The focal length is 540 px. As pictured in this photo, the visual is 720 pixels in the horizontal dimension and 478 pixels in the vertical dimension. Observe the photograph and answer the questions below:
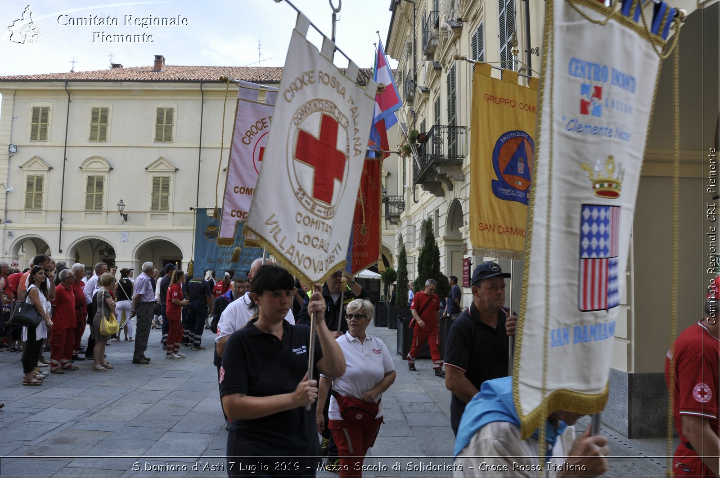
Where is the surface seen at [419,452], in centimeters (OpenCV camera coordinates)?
(60, 218, 546)

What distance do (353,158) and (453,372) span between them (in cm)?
148

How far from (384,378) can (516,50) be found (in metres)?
3.93

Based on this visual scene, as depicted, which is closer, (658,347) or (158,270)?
(658,347)

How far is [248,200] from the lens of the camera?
15.9ft

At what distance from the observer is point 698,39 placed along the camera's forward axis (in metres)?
5.70

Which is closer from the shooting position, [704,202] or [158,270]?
[704,202]

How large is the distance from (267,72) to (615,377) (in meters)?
34.4

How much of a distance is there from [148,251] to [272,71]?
14965 millimetres

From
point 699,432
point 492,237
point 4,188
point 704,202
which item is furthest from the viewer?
point 4,188

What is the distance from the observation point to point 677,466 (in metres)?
2.79

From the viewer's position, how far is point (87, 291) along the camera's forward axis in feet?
40.0

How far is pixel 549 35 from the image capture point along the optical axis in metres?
1.68

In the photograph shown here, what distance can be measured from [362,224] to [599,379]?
4.09 m

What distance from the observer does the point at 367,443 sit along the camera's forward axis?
4164mm

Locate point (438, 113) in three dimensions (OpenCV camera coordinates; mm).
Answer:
(2881, -4590, 19656)

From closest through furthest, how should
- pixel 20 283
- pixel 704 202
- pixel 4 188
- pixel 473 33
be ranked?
pixel 704 202, pixel 20 283, pixel 473 33, pixel 4 188

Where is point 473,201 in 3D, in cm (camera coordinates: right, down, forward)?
(90, -30, 423)

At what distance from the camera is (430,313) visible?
1072 cm

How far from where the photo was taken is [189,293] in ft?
43.9

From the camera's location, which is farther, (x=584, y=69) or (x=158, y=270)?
(x=158, y=270)

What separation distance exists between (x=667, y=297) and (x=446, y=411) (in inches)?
123

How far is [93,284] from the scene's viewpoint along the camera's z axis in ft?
40.7
